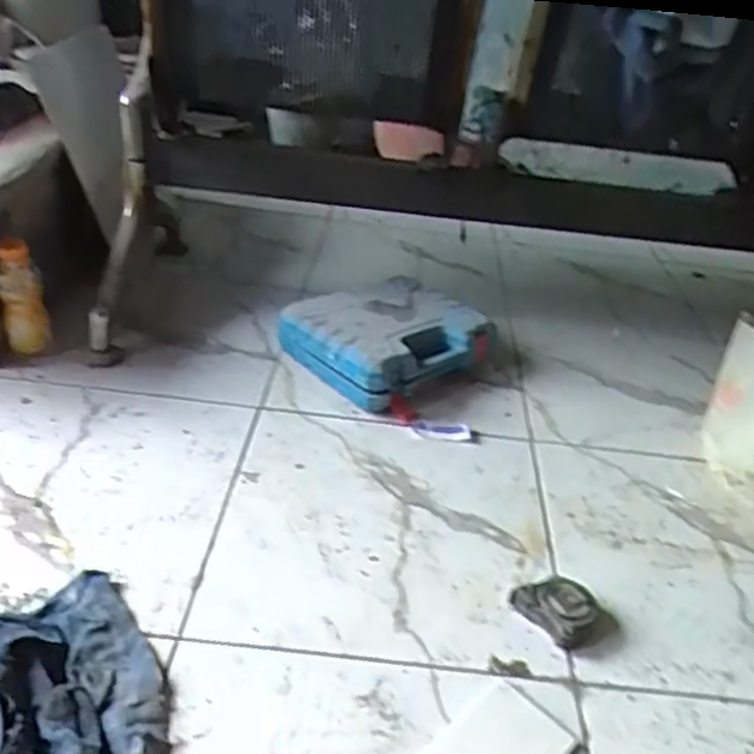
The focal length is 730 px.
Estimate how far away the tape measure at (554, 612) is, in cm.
80.4
